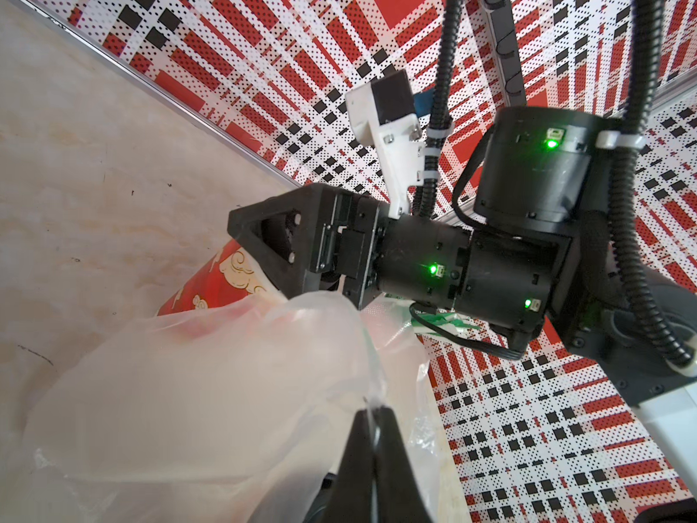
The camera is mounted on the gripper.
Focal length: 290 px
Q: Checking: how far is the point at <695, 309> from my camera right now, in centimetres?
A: Around 13.8 centimetres.
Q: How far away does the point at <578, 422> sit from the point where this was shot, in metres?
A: Around 0.586 metres.
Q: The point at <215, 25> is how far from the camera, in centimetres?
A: Around 42.6 centimetres.
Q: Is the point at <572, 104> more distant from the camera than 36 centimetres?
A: Yes.
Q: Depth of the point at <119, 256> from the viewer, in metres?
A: Around 0.300 metres.
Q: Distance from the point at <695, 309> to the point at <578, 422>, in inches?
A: Around 24.4 inches.
